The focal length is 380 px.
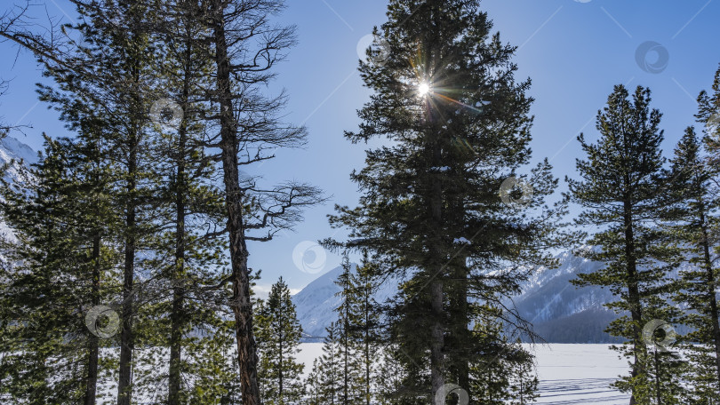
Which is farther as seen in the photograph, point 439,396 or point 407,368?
point 407,368

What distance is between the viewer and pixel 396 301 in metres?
10.8

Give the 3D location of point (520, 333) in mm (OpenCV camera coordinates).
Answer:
(4001, 3270, 9383)

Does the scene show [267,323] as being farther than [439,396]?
Yes

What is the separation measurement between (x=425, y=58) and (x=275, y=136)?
18.3 ft

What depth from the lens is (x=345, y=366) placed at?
24.8 meters

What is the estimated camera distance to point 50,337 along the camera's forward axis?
11258 mm

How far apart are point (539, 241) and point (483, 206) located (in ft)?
6.38

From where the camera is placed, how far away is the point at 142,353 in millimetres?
13859

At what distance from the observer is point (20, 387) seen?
12000 mm

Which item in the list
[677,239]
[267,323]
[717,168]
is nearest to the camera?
[717,168]

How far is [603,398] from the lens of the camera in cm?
4950

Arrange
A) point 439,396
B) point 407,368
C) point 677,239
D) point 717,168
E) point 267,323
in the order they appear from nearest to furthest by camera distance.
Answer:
point 717,168, point 439,396, point 407,368, point 677,239, point 267,323

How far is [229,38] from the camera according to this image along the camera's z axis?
7480 mm

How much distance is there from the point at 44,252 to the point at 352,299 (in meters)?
14.7

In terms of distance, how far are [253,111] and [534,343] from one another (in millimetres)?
7964

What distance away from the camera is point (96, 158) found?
11.1 metres

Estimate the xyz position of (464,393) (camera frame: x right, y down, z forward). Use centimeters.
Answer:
(299, 549, 1077)

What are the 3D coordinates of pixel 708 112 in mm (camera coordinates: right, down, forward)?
(14221, -3678, 15336)

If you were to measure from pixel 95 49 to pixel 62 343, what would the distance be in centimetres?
998

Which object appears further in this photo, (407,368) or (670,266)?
(670,266)

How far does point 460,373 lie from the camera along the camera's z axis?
1092 cm

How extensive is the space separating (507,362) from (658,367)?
33.1 ft
